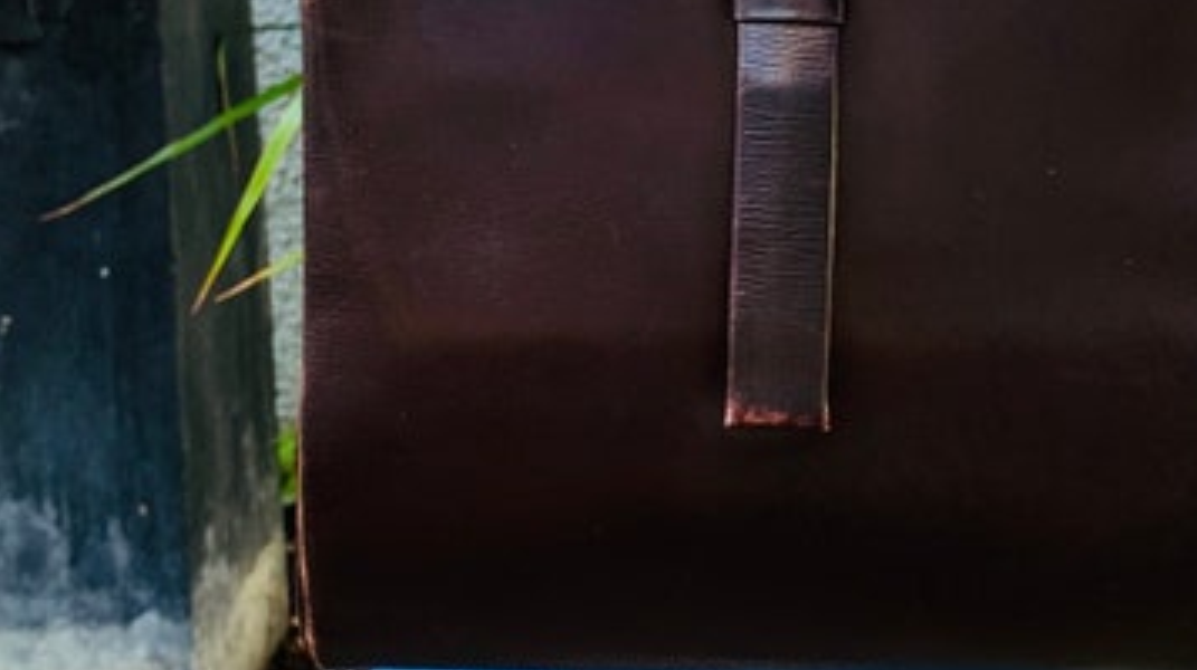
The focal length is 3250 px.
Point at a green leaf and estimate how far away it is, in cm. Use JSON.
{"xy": [182, 145], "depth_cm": 139.8}
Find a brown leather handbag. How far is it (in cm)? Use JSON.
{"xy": [789, 202], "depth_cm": 68.5}
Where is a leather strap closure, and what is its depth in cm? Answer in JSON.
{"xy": [786, 155], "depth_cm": 68.5}
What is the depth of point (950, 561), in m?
0.711
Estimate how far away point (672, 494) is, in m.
0.710
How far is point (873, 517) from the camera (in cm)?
70.8
